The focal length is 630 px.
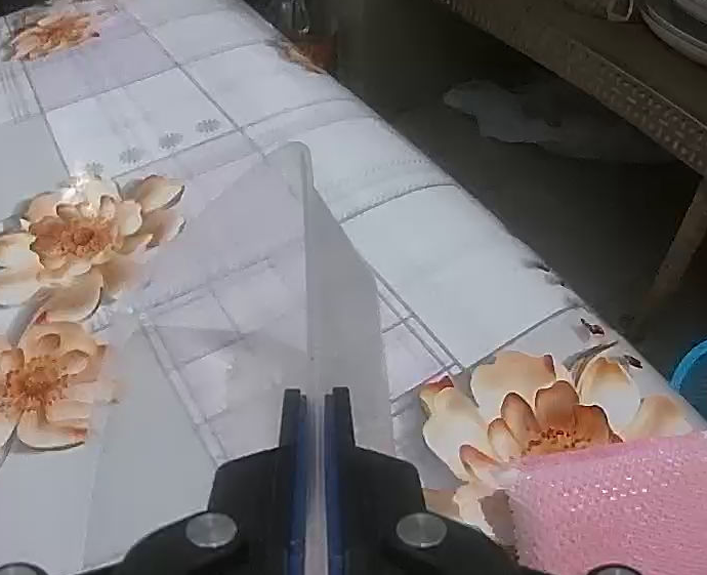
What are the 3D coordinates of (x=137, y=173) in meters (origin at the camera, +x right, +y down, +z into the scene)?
(-0.115, -0.060, 0.318)

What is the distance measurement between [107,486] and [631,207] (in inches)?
40.53

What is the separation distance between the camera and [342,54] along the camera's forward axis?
107.8cm

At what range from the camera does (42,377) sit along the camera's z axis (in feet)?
0.75

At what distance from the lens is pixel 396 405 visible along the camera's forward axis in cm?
23.1

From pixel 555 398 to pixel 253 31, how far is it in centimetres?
34.5

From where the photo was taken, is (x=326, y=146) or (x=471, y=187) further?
(x=471, y=187)

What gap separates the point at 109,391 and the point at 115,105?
0.21 m

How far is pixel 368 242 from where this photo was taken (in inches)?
11.28

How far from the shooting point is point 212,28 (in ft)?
1.44

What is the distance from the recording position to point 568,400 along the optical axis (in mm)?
231

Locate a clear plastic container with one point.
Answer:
(244, 300)

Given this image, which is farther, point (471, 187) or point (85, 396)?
point (471, 187)

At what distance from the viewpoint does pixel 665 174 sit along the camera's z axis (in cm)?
109.2

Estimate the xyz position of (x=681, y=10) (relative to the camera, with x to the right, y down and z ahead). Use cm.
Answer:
(42.2, -34.2, 66.4)

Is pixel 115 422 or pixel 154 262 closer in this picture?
pixel 115 422

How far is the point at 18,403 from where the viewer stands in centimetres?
22.0

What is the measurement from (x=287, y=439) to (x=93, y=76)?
14.62 inches
